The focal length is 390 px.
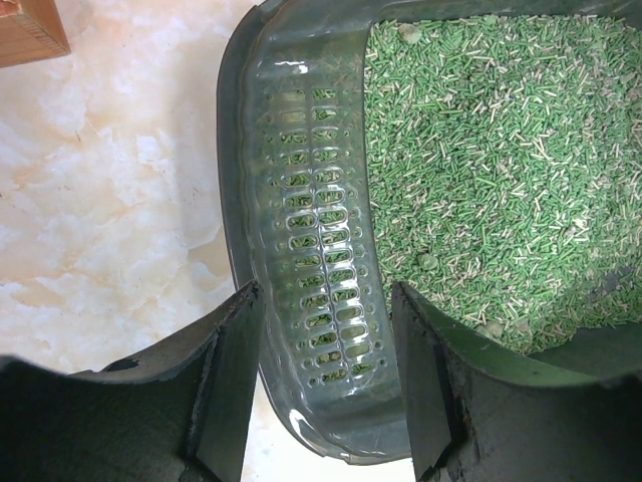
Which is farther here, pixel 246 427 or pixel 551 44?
pixel 551 44

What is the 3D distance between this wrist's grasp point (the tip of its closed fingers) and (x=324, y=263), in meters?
0.05

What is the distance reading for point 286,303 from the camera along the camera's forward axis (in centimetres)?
19.2

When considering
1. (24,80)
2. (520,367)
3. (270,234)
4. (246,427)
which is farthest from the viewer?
(24,80)

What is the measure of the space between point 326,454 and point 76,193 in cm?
21.2

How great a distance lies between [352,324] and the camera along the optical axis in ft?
0.66

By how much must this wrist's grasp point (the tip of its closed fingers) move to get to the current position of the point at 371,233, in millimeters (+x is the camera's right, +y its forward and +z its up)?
(23, 53, 23)

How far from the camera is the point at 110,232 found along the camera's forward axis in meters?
0.24

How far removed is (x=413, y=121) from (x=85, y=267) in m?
0.23

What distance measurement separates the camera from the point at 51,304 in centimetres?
24.2

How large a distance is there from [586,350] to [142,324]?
1.011 feet

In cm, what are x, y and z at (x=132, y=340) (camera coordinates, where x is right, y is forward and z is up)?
(-12.5, 25.2, -6.4)

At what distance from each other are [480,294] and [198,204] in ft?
0.65

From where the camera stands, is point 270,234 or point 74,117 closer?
point 270,234

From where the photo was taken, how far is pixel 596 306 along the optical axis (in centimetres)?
30.6

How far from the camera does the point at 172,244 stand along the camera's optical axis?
25.1 cm

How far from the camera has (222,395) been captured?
0.09 metres

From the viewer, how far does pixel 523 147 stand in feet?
0.78

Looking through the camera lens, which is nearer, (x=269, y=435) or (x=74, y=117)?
(x=74, y=117)

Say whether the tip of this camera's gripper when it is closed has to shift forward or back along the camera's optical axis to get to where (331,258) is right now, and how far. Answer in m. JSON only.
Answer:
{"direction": "forward", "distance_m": 0.047}

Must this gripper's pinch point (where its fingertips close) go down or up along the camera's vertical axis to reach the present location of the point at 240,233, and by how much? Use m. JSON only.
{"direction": "up", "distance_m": 0.023}

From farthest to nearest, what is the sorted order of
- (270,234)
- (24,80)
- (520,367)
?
(24,80) → (270,234) → (520,367)

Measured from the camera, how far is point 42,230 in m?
0.24

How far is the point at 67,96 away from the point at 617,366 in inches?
15.11

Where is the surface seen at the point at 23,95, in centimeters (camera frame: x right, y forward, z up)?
(-18.0, 23.1, 8.7)

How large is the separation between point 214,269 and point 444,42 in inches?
7.99

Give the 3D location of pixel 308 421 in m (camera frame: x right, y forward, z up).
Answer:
(-0.009, 0.196, -0.090)
